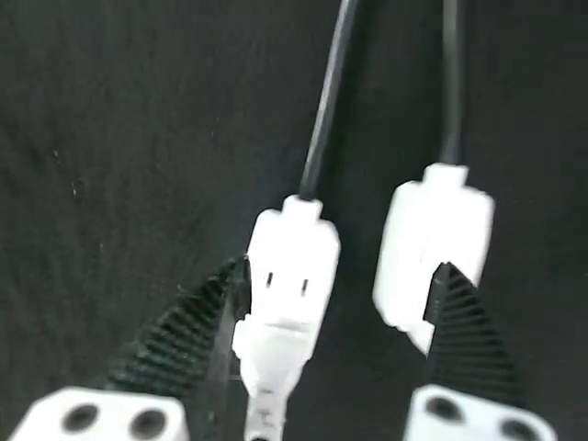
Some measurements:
1. how far away is the point at (470,316) from the camera in this shot
(A) 0.10 meters
(B) 0.38 meters
(C) 0.24 meters
(D) 0.16 meters
A
2. What's the distance to the point at (41,99) from the camera position?
(A) 0.07 meters
(B) 0.14 meters
B
3. What's the z-distance of the point at (571,23) from the camera?
(A) 0.10 meters
(B) 0.21 meters
(C) 0.14 meters
(D) 0.07 meters
C
4. What's the 3D distance the point at (470,316) to the point at (98,124)?
(A) 0.13 meters
(B) 0.28 meters
(C) 0.19 meters
(D) 0.09 meters
A
5. Say the depth of the point at (36,238).
(A) 0.15 meters
(B) 0.04 meters
(C) 0.09 meters
(D) 0.06 meters
A
6. How far does the point at (41,99) sit from the point at (36,238)?
(A) 0.18 meters
(B) 0.02 meters
(C) 0.09 meters
(D) 0.05 meters
D
7. How far into the scene is the point at (481,107), counting from the camera?
(A) 1.20 meters
(B) 0.60 meters
(C) 0.15 meters
(D) 0.30 meters
C
